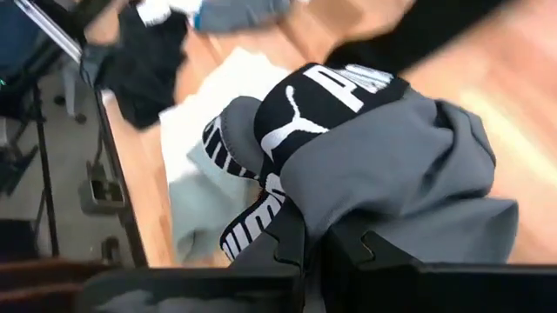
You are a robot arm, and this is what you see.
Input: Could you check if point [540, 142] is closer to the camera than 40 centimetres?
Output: Yes
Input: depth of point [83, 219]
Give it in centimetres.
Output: Roughly 183.1 centimetres from the viewpoint.
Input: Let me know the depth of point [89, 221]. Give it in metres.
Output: I'd say 1.802 metres.
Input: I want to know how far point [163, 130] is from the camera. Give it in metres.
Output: Approximately 0.356 metres.
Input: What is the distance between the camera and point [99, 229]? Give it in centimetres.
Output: It's about 173.8 centimetres away.
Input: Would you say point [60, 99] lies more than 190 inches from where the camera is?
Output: No
